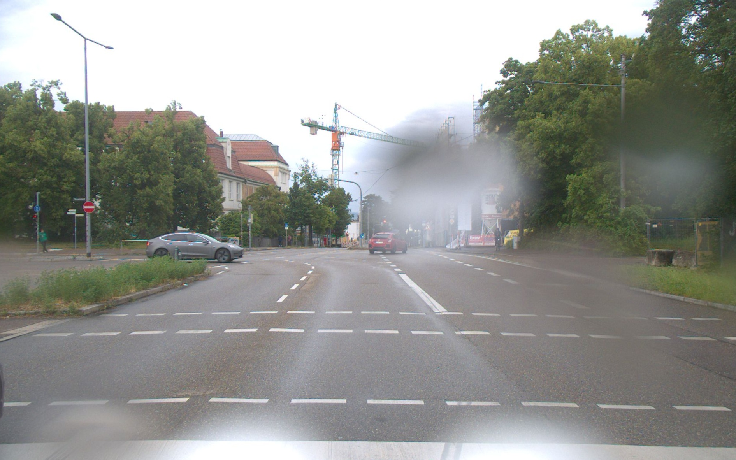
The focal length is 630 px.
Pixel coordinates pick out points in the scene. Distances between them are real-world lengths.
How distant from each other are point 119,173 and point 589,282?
41.7m

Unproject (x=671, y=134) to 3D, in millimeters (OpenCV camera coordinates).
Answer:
(9554, -2855, 19640)

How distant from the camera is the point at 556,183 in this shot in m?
41.3

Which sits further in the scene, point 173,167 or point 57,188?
point 173,167

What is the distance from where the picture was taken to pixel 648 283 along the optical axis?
17.3 m

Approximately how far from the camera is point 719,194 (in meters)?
20.7

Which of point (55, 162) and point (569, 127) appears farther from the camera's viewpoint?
point (55, 162)

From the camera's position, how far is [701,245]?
1027 inches

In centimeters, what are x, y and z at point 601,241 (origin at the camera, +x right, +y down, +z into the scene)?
(1338, 61, 3583)

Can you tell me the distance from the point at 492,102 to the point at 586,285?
3048 centimetres

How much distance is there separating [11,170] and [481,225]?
168 feet

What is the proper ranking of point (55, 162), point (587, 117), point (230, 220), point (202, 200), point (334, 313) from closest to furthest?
point (334, 313)
point (587, 117)
point (55, 162)
point (202, 200)
point (230, 220)

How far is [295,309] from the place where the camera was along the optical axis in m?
12.2

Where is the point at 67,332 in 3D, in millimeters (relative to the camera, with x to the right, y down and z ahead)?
(-4694, 1516, 9855)

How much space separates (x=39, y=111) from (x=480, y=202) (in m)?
49.2

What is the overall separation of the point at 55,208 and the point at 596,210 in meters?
41.3

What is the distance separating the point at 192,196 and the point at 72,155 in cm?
1193

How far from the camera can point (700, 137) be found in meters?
17.8

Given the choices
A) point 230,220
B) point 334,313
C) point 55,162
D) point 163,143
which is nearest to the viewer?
point 334,313

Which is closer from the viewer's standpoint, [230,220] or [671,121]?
[671,121]

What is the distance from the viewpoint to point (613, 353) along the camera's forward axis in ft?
26.8

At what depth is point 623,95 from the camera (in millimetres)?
36079

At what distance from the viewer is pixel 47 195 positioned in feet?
166
